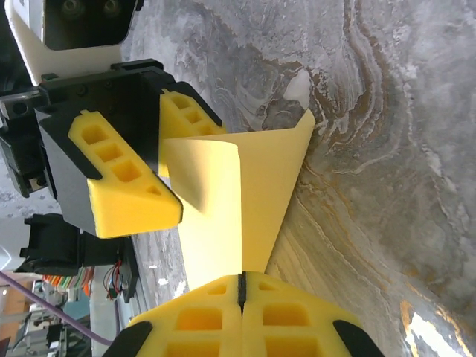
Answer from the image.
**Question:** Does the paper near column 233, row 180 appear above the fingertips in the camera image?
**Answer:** yes

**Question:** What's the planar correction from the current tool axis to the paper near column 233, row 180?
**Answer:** 0.1 in to the left, 1.0 in up

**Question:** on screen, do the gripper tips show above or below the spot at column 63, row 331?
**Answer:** above

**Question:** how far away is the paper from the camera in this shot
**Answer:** 4.3 in

